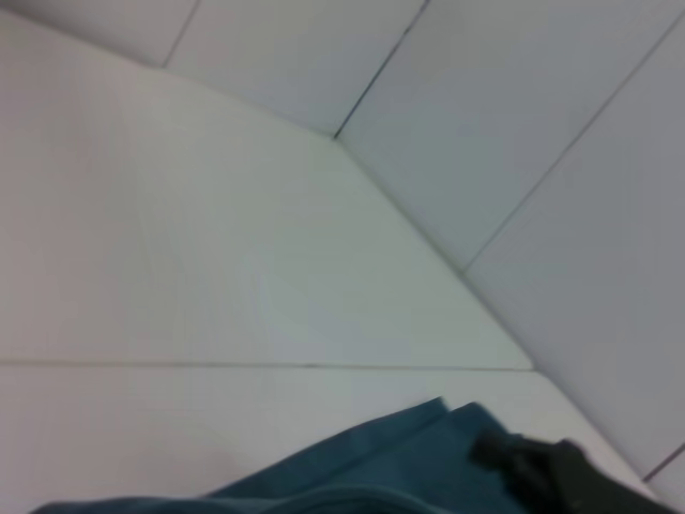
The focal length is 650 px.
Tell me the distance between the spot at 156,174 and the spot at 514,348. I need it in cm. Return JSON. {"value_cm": 54.9}
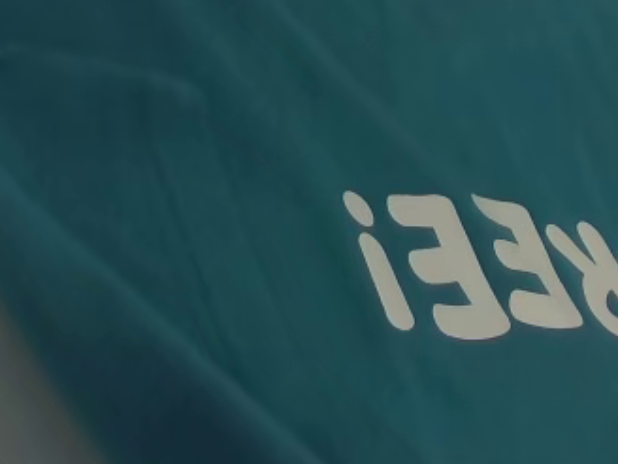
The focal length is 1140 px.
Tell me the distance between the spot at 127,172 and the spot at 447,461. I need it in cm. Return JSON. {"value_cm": 11.8}
